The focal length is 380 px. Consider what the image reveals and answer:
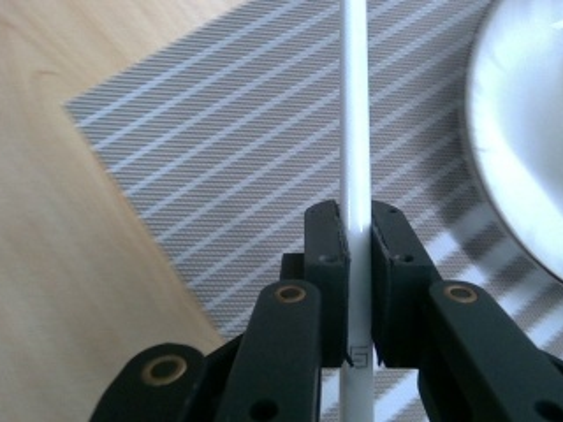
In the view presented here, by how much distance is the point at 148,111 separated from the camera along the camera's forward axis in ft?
0.606

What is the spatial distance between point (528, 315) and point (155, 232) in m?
0.189

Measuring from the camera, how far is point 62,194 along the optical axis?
0.179m

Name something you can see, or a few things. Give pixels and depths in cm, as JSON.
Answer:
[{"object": "white stick", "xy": [354, 123], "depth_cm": 9.7}, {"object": "white saucer", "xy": [541, 176], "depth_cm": 18.6}]

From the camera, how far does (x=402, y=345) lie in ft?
0.251

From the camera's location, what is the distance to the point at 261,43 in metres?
0.191

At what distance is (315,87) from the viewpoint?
190 mm

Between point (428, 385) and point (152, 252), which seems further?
point (152, 252)

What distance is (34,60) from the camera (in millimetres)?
185

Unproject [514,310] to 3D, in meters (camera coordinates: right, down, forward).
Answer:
(0.119, 0.051, 0.185)

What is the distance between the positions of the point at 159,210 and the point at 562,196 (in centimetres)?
20.2

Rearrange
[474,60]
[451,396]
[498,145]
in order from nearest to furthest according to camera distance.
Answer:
[451,396], [474,60], [498,145]

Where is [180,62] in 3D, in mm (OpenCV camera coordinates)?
(-48, -71, 188)

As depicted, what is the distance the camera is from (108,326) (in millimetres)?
174

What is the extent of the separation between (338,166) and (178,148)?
76mm

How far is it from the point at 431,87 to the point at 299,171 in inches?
3.30

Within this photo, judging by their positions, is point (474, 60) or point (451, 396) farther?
point (474, 60)

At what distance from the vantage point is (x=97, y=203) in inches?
7.07
